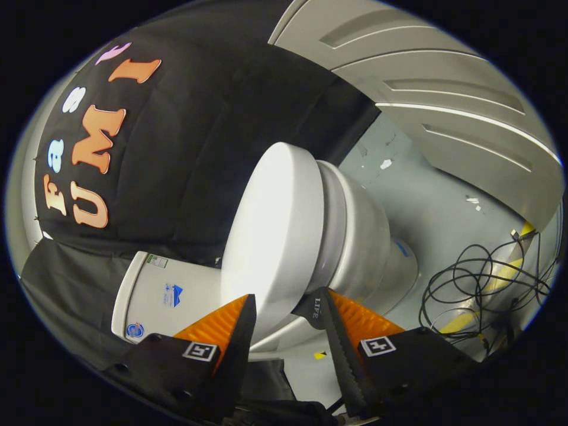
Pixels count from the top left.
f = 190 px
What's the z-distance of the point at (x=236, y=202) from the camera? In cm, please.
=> 121.5
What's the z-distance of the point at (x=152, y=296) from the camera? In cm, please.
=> 40.7
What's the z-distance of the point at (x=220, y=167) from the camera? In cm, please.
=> 103.8
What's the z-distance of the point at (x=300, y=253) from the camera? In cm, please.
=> 16.6
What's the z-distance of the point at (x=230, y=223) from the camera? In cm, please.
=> 130.2
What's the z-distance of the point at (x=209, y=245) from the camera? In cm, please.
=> 135.4
